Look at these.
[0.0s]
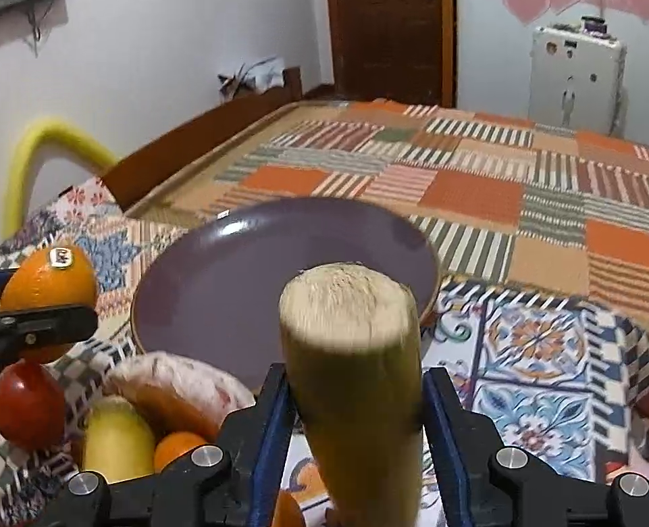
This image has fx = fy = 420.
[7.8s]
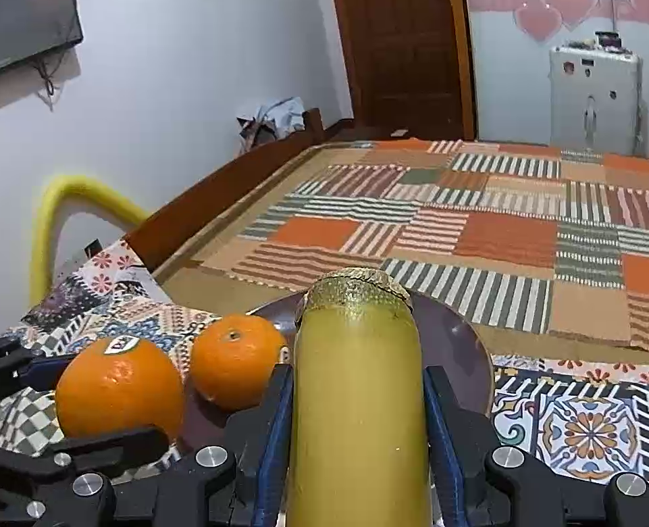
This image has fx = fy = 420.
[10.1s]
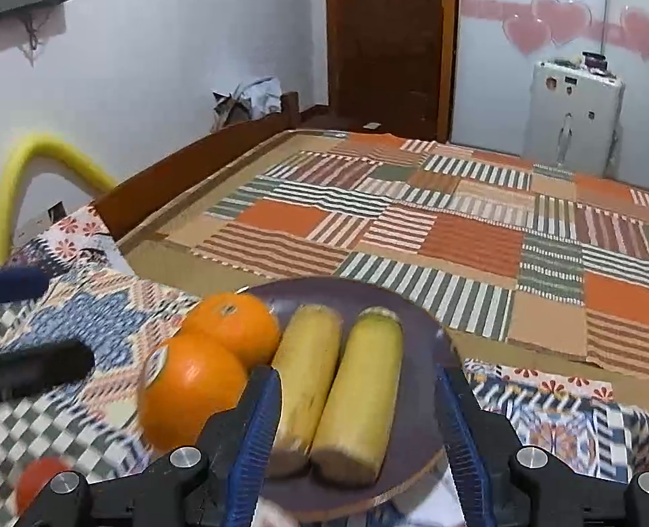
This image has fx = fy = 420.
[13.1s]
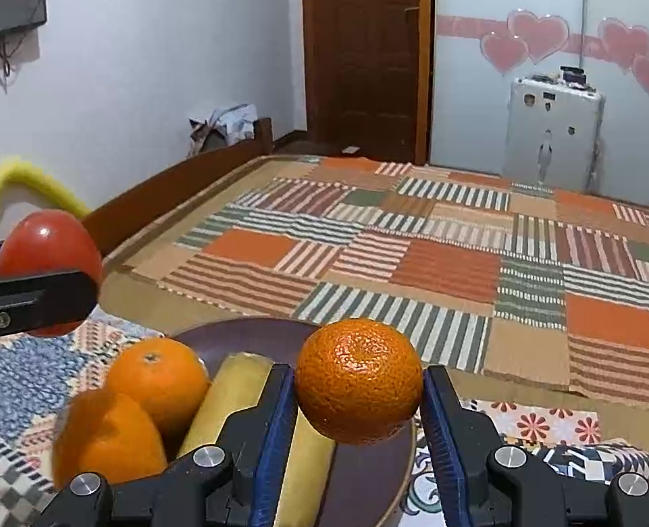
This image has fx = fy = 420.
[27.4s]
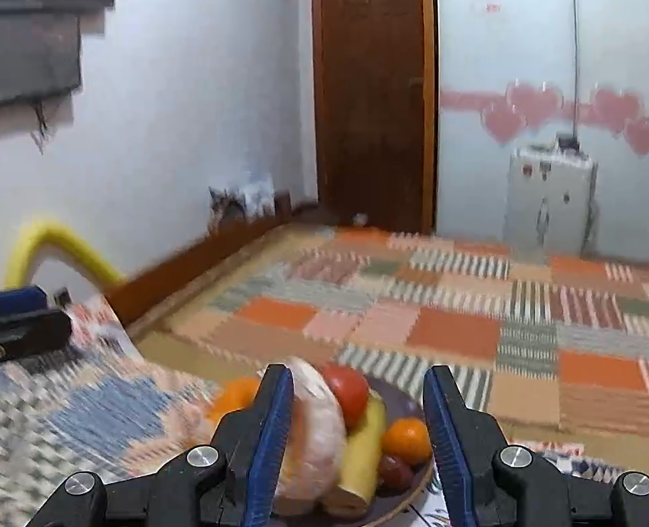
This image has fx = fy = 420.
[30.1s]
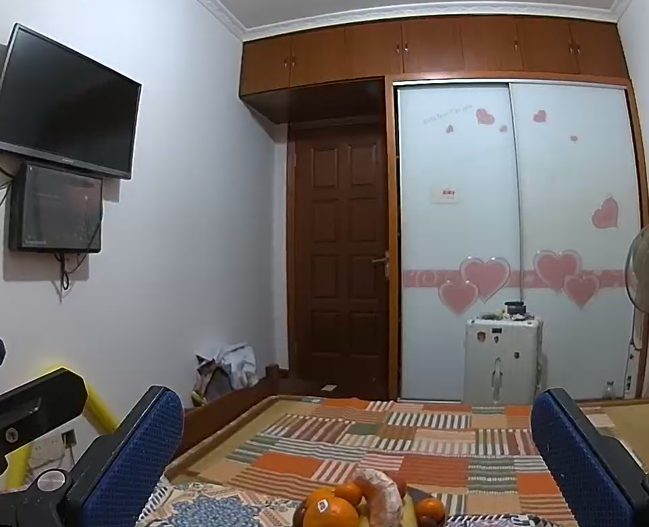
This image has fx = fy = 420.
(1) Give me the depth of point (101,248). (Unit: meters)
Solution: Approximately 1.573 meters
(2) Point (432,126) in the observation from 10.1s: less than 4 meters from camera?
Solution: Yes
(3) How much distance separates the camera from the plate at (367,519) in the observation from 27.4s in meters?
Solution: Approximately 0.231 meters
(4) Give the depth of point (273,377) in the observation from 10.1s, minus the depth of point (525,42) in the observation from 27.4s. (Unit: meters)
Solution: -1.540 meters
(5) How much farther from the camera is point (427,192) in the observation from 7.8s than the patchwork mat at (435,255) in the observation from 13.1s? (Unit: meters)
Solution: 0.160 meters
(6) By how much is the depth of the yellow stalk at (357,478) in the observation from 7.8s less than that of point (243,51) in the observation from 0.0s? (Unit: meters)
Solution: 1.918 meters
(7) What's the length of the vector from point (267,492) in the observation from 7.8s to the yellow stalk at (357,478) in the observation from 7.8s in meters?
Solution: Approximately 0.022 meters
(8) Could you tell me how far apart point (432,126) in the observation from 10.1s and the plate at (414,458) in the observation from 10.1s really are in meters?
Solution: Approximately 2.656 meters
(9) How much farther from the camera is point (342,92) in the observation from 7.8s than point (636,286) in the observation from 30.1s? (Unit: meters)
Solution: 1.300 meters
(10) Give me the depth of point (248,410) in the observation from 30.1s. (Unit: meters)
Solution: Approximately 1.474 meters
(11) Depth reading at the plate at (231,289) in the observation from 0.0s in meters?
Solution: Approximately 0.282 meters
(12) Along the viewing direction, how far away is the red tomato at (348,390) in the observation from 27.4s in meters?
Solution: Approximately 0.282 meters
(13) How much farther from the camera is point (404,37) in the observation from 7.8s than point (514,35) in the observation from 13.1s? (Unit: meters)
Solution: 0.814 meters
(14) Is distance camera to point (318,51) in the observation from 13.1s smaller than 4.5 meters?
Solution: Yes
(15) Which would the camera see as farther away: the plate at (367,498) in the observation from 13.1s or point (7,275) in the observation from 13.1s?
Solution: The plate at (367,498) in the observation from 13.1s
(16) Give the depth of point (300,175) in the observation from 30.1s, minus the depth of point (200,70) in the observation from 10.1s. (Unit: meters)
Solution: 1.512 meters
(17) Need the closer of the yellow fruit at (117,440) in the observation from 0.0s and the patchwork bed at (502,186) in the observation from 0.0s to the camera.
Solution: The yellow fruit
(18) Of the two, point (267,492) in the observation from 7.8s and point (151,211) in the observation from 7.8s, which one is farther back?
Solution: Point (151,211) in the observation from 7.8s
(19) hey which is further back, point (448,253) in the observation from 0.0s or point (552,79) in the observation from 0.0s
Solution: Point (552,79) in the observation from 0.0s
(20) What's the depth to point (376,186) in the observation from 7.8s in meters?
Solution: Approximately 1.020 meters
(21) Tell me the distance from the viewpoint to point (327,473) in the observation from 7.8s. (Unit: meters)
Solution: Approximately 0.086 meters
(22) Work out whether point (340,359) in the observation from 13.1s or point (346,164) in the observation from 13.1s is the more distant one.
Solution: Point (346,164) in the observation from 13.1s
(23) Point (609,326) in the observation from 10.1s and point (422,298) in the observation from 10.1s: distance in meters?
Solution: Approximately 0.312 meters
